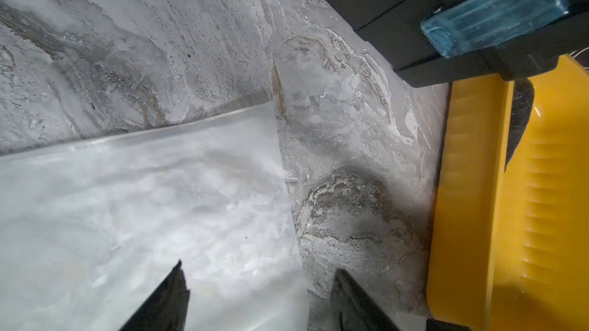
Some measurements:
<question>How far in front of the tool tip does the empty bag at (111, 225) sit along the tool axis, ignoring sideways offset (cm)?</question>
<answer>approx. 7.3 cm</answer>
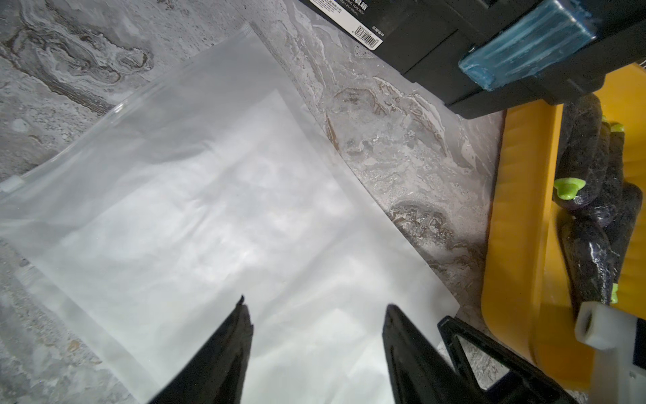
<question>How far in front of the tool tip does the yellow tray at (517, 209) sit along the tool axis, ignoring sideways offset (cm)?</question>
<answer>approx. 15.7 cm</answer>
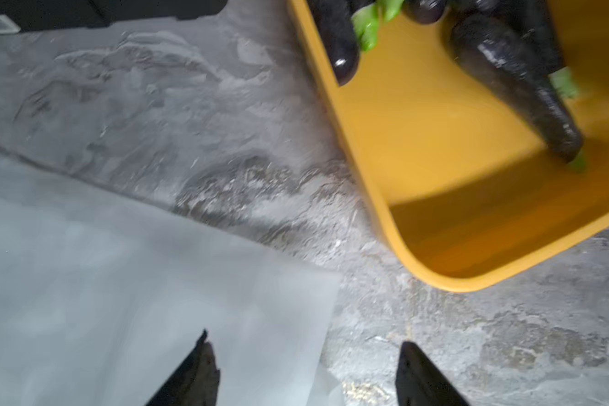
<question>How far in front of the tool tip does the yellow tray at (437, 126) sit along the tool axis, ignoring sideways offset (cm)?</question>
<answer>approx. 20.6 cm</answer>
